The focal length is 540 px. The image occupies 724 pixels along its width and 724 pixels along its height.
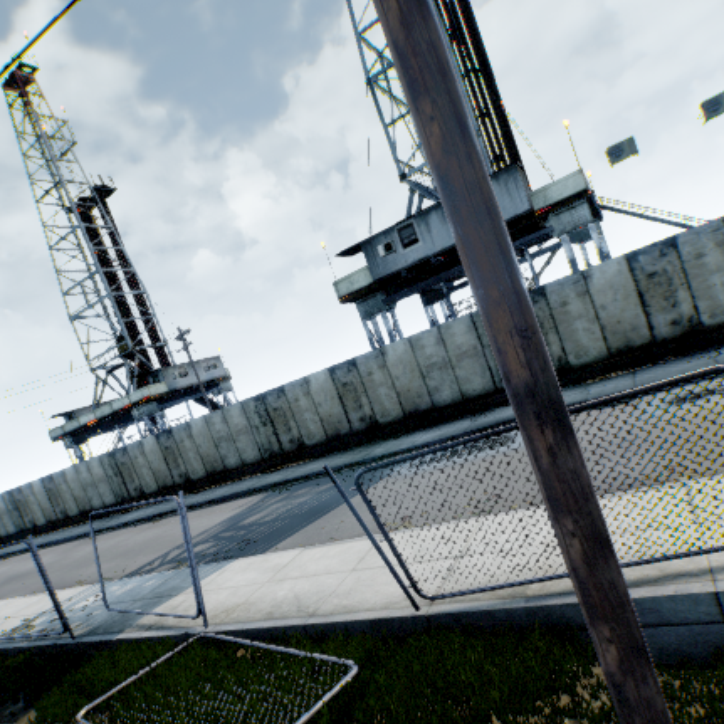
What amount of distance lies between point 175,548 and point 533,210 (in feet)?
58.7

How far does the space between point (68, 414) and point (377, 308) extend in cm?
3382

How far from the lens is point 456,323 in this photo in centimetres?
1943

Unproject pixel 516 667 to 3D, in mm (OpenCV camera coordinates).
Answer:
(1447, 2888, 4844)

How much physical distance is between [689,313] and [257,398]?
1616cm

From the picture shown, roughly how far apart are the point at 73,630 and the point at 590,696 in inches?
405

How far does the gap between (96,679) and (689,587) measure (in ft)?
26.0

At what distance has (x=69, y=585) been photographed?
1564cm

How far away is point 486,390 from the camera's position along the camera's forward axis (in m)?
19.3

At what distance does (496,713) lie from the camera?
14.2 ft

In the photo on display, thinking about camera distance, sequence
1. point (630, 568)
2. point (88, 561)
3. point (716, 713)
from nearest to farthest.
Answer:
point (716, 713) → point (630, 568) → point (88, 561)

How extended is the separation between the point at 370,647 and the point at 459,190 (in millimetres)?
5438

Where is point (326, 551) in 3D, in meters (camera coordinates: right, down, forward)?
(-0.68, 3.61, 9.78)

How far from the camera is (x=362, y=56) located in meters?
27.2

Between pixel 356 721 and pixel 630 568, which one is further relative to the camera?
pixel 630 568

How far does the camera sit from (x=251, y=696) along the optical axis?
5563mm

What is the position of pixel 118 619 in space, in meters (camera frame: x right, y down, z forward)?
(-4.90, 5.17, 10.02)

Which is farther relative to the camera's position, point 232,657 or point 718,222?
point 718,222

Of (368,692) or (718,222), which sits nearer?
(368,692)

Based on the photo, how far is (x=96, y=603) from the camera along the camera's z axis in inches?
460

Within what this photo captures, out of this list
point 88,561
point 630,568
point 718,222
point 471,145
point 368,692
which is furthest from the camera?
point 88,561

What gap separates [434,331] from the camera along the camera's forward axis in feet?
65.0

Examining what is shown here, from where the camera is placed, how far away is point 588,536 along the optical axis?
7.43 ft
